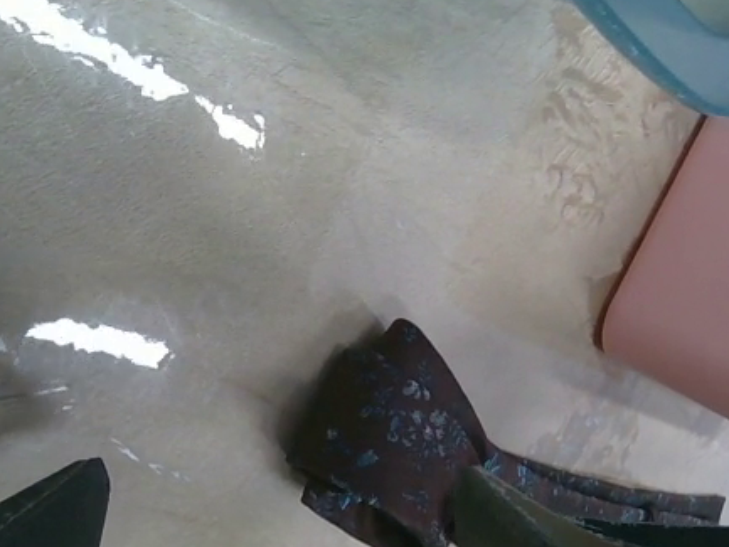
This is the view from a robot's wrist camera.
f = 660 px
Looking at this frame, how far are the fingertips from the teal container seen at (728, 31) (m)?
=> roughly 0.133 metres
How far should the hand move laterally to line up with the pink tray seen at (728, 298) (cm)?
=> right by 17.9 centimetres
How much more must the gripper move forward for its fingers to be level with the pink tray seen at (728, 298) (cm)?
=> roughly 11.6 centimetres
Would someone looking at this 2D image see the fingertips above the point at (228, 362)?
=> no
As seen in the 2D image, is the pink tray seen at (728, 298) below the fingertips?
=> no
